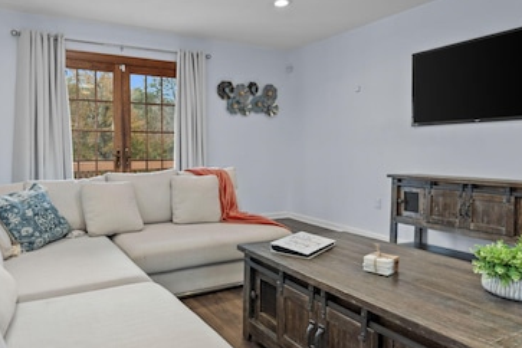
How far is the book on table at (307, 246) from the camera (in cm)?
212.2
